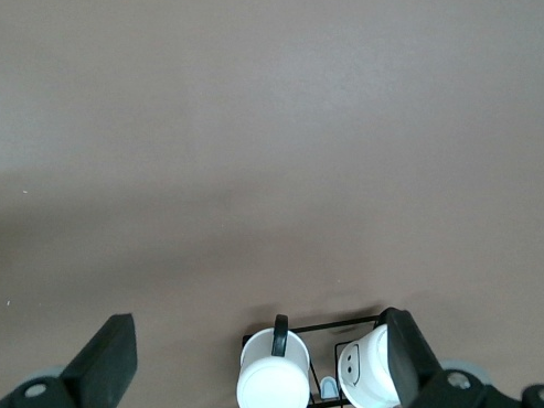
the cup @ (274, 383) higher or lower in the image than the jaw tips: Lower.
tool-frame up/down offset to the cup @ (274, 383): Down by 22.7 centimetres.
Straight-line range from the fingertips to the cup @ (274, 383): 37.4 centimetres.
